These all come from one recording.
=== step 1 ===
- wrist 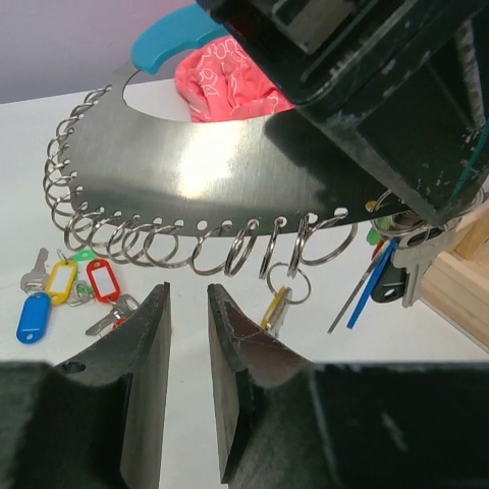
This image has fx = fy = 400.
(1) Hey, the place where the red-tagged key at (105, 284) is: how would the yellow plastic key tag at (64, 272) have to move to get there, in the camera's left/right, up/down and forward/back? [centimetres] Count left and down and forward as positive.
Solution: -3.9, 1.0, -0.6
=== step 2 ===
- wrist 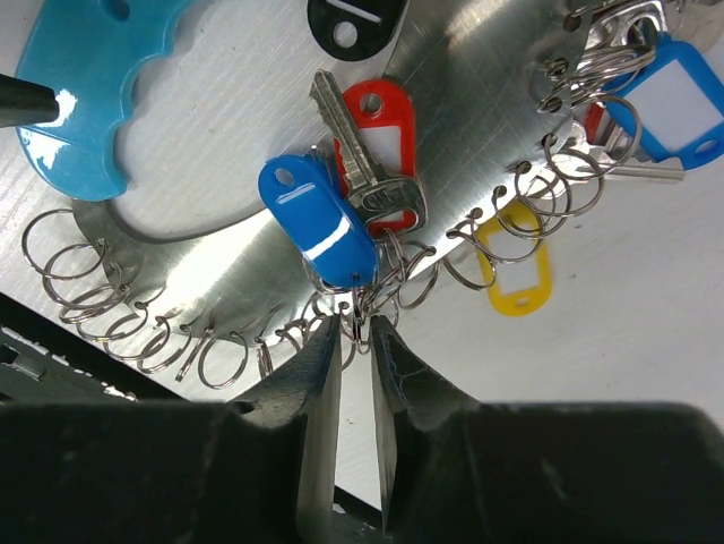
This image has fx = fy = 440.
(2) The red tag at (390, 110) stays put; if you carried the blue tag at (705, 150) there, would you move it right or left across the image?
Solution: left
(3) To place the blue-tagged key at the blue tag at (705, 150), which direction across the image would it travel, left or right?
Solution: right
